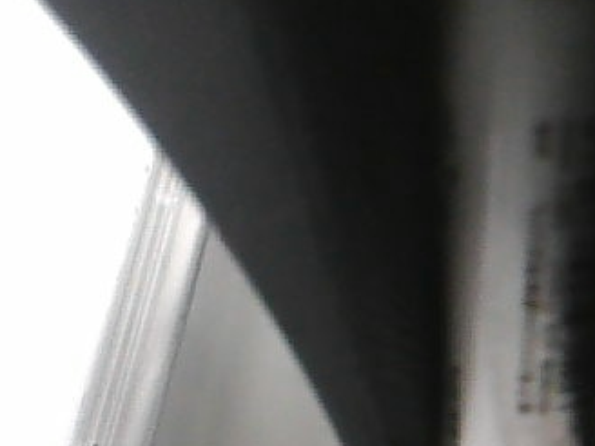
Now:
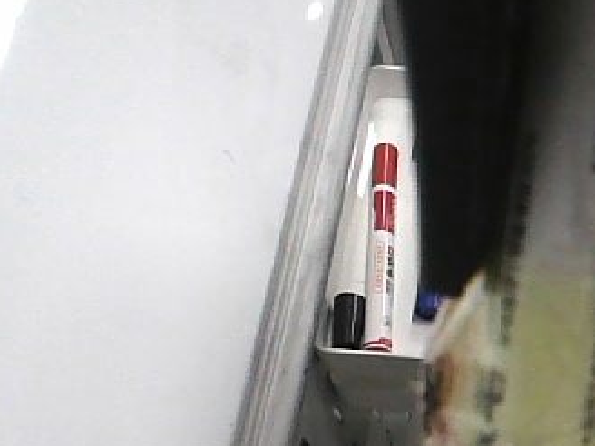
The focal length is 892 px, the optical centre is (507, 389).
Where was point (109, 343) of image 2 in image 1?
[15, 24]
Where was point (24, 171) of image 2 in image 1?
out of view
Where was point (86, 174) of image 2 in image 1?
out of view
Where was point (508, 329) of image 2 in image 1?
moved
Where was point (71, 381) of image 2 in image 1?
out of view
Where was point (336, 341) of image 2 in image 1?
hidden
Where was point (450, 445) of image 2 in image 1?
moved
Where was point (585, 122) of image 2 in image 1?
moved
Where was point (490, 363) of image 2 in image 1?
moved
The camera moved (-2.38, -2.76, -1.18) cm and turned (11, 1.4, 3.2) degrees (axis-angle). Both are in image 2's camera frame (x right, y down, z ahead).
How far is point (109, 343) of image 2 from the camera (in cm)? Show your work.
In image 1: (15, 24)
Lens distortion: too large to triangulate
Depth ≈ 25.2 cm
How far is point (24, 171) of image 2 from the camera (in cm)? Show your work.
In image 1: out of view, so can't triangulate
Depth ≈ 24.7 cm
